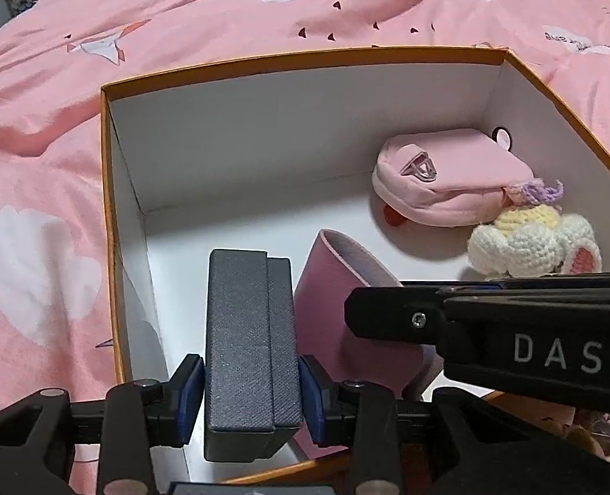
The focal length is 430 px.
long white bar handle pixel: not in view
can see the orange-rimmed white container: true
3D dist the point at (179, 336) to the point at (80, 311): 6 centimeters
